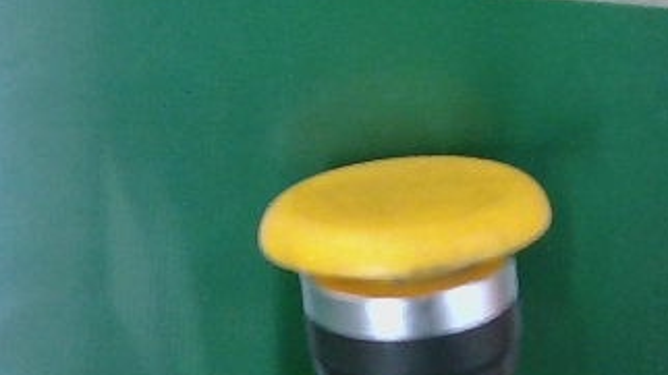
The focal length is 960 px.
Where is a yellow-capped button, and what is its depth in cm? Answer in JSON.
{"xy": [420, 218], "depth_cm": 12.7}
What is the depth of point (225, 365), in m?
0.153
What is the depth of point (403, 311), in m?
0.125
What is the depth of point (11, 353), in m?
0.151
